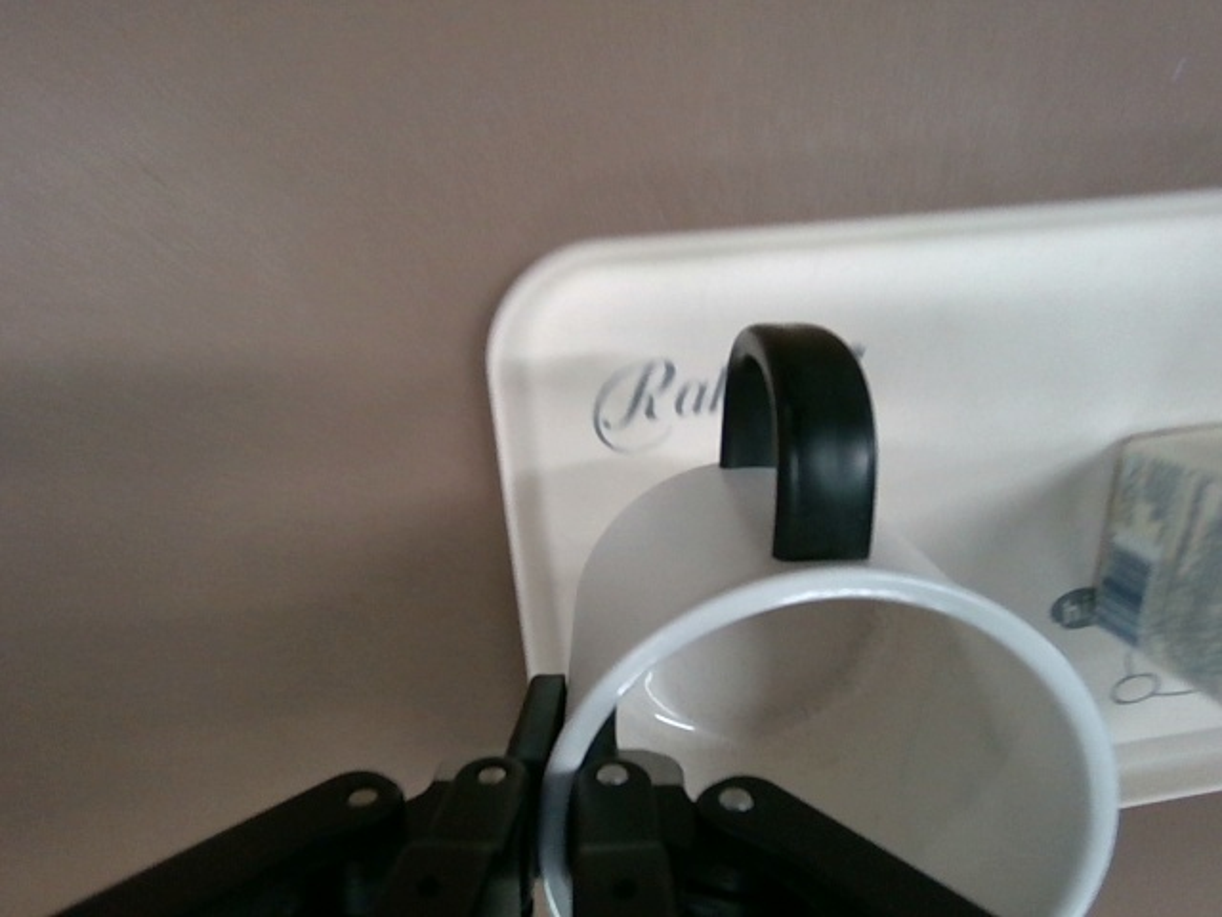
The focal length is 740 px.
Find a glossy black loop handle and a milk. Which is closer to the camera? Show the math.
Glossy black loop handle: pixel (812, 430), depth ≈ 11.5 cm
Milk: pixel (1165, 554), depth ≈ 23.1 cm
Compare the depths: 11.5 < 23.1
Answer: glossy black loop handle
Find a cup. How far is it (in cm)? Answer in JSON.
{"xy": [841, 747], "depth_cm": 18.8}
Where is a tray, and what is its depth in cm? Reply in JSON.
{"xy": [556, 365], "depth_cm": 22.1}
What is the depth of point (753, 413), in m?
0.167
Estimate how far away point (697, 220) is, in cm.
22.0
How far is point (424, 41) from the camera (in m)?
0.200
